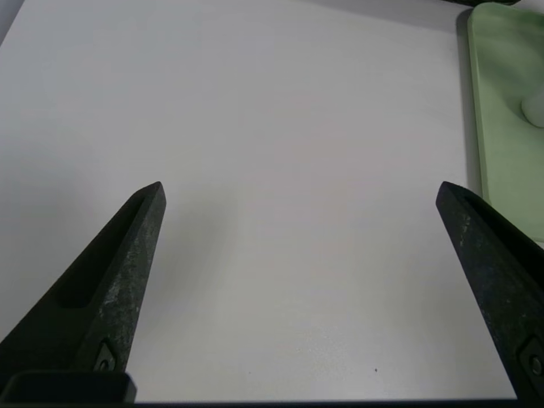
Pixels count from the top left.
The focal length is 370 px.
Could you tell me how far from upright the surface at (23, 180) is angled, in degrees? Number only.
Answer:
90
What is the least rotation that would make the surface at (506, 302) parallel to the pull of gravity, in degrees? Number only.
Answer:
11
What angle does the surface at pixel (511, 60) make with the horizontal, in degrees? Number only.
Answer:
1
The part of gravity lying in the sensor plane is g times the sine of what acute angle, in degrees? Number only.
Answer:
22
